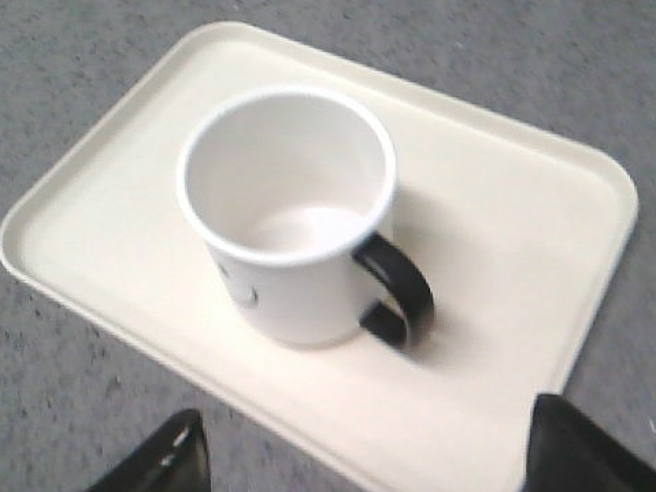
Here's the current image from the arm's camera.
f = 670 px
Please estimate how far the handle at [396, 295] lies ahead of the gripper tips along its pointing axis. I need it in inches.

Approximately 6.5 inches.

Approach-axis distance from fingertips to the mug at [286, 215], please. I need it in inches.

Approximately 10.8 inches.

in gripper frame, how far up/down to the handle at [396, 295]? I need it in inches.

Down by 1.5 inches.

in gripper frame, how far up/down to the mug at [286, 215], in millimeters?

Down by 36 millimeters.

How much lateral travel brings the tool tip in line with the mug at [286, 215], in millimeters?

Left by 49 millimeters.

